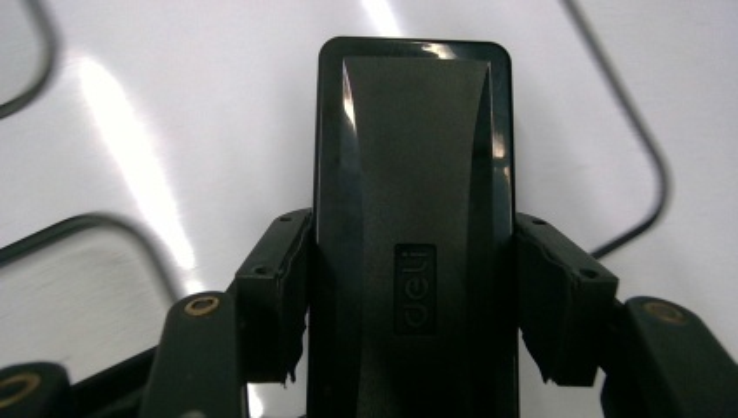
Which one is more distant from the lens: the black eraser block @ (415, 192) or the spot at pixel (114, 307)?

It's the spot at pixel (114, 307).

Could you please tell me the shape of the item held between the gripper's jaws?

It is a long rectangle with rounded corners.

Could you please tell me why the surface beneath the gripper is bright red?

It isn't red; it's whitish-grey.

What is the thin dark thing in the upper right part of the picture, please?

It looks like a thin black cable or cord with a bend in it.

